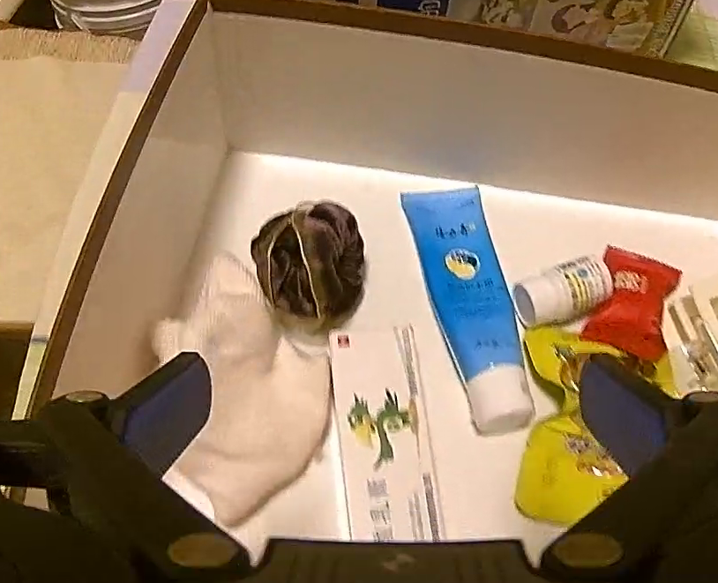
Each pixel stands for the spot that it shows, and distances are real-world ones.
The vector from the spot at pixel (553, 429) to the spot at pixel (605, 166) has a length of 5.8 in.
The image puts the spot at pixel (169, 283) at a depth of 11.9 in.
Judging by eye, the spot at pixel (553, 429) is 11.6 in from the camera.
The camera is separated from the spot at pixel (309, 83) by 12.4 in.
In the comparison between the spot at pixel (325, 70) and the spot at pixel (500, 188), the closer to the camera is the spot at pixel (325, 70).
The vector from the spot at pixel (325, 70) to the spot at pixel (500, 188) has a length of 5.0 in.
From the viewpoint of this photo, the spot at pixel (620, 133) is 12.4 in away.
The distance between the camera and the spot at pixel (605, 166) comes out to 13.3 in.
